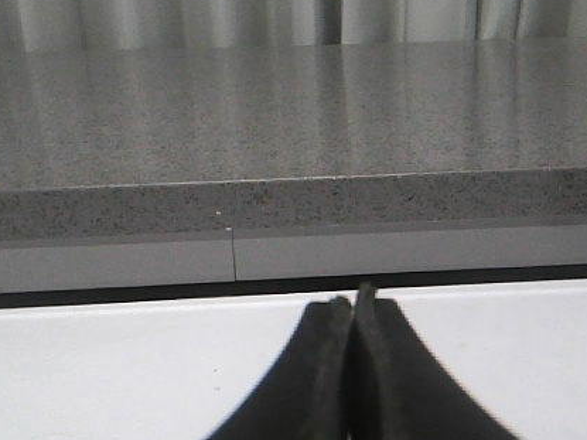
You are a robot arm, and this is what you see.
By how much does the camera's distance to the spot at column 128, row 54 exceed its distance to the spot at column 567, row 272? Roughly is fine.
approx. 21 inches
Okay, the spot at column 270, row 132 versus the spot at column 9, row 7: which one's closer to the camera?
the spot at column 270, row 132
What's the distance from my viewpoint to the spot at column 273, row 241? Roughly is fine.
approx. 21 inches
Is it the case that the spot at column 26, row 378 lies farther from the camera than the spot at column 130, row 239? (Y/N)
N
